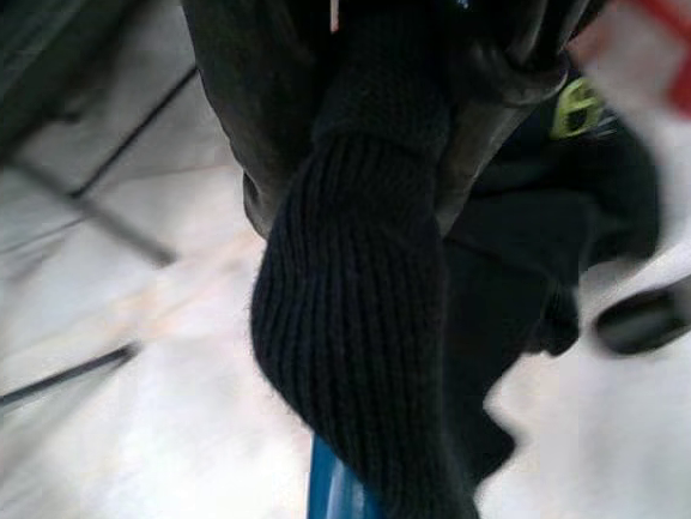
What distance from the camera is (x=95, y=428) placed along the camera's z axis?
0.866 metres

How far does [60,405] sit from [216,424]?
0.345 meters

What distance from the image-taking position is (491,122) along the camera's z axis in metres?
0.064

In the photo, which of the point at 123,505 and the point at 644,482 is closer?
the point at 644,482

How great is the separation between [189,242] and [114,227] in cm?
18.1

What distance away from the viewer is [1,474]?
0.916 m

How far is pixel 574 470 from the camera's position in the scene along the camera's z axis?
60.8cm

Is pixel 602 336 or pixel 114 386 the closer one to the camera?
pixel 602 336

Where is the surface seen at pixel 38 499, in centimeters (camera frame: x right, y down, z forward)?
(-57.4, 44.9, 87.8)

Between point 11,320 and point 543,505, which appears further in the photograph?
point 11,320

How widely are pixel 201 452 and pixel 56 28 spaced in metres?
0.639

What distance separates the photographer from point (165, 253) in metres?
0.886

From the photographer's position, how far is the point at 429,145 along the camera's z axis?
0.058 metres

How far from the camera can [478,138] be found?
0.215 feet

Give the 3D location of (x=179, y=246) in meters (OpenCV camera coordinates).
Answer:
(-0.309, -0.025, 0.881)

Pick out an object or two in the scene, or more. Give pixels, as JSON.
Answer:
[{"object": "dark knit cloth", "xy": [359, 320]}]

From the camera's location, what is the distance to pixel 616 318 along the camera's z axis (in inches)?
24.30

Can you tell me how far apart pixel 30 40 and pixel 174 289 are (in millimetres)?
454
